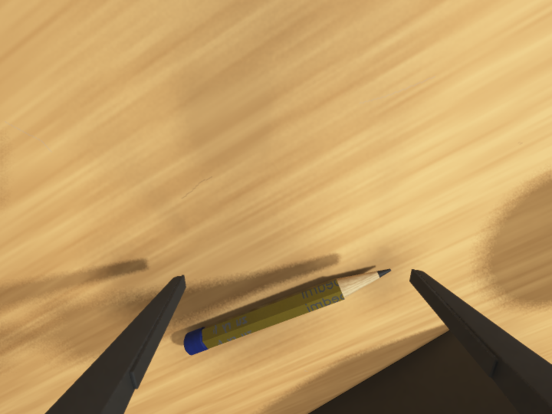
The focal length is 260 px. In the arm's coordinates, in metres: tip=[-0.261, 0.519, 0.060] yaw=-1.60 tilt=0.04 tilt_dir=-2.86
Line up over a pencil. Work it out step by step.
Pencil: at (277, 311)
Going straight down, the gripper lands at: (292, 246)
Error right in the image ≈ -0.008 m
Error up in the image ≈ -0.030 m
Image right, in the arm's axes = (cos(yaw), sin(yaw)) = (cos(-1.60), sin(-1.60)) = (-0.029, -1.000)
Image up, in the arm's axes = (-sin(yaw), cos(yaw)) = (1.000, -0.029)
Move = error right × image right + error up × image up = -0.008 × (-0.029, -1.000) + (-0.030) × (1.000, -0.029) = (-0.030, 0.009) m
New position = tip + move = (-0.261, 0.519) + (-0.030, 0.009) = (-0.291, 0.528) m
Distance to move = √((-0.030)² + 0.009²) = 0.031 m
Lined up to begin with (within 0.02 m)? 0.031 ≥ 0.02, so no
